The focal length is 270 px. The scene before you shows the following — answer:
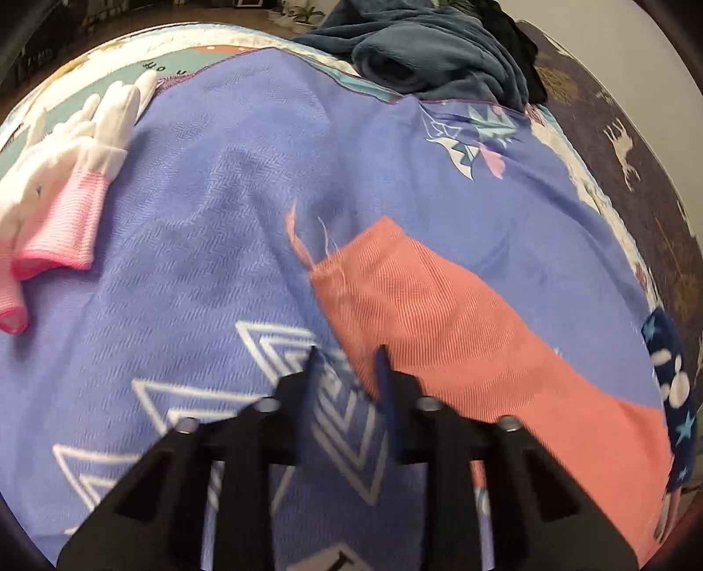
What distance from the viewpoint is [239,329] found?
0.11 metres

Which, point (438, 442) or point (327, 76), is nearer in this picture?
point (438, 442)

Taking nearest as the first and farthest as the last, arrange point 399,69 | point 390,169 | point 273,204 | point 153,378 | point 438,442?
point 438,442, point 153,378, point 273,204, point 390,169, point 399,69

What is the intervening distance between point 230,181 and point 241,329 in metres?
0.07

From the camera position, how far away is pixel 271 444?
6.7 centimetres

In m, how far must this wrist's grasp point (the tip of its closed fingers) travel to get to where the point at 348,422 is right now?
0.03

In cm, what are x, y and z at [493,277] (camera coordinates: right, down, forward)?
(11.2, -0.6, 18.8)

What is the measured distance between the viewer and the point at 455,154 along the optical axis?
304 millimetres

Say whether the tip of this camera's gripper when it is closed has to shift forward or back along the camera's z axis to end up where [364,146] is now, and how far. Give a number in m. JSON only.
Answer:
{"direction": "forward", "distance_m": 0.077}

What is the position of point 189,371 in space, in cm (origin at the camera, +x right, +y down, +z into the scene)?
(-6.8, 3.6, 9.7)

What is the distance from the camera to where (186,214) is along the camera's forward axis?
0.12 m

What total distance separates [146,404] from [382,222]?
16.1 centimetres

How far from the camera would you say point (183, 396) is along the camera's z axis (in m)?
0.09

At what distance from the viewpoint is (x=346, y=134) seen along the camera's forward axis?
0.651 feet

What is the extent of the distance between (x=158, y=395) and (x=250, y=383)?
0.04 meters

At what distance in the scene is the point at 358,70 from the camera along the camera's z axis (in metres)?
0.36

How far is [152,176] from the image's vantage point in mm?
117

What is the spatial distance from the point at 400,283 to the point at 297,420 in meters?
0.09

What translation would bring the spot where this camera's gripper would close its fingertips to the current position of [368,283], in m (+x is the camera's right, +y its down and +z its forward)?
(0.010, -0.036, 0.002)

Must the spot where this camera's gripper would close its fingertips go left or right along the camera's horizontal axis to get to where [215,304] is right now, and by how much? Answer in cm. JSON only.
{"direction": "left", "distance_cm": 5.8}

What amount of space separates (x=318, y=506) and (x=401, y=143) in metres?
0.29

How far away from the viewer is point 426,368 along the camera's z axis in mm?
119

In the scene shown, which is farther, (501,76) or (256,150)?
(501,76)

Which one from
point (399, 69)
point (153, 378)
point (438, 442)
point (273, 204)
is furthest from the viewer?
point (399, 69)

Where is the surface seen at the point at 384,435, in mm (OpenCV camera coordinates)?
(16, 66, 106)

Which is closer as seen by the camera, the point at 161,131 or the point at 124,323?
the point at 124,323
